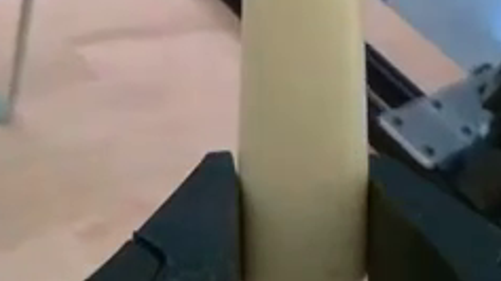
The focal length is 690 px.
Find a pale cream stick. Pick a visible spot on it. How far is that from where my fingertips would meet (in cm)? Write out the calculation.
Where the fingertips would meet: at (303, 179), depth ≈ 11.0 cm
Pale cream stick: at (303, 94), depth ≈ 9.3 cm
Ahead = object depth - fingertip depth = 9.3 - 11.0 = -1.7 cm
Right of the fingertips ≈ -0.1 cm
Down from the fingertips ≈ -1.4 cm
Straight-line distance = √(ahead² + right² + down²) = √((-1.7)² + (-0.1)² + (-1.4)²) = 2.2 cm
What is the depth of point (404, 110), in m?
0.517
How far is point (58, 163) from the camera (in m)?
0.394
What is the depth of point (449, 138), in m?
0.505
